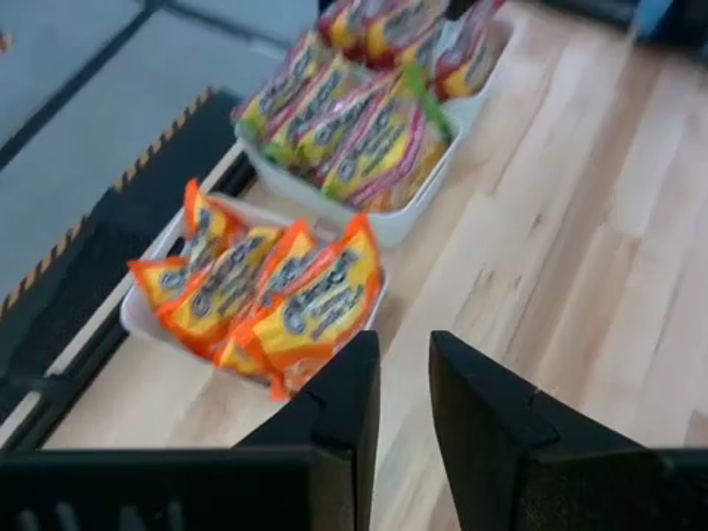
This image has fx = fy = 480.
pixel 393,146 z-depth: 450 mm
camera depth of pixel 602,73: 599 mm
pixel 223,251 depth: 419 mm
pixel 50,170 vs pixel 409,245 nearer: Pixel 409,245
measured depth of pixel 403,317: 467 mm
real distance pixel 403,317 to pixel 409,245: 81 mm
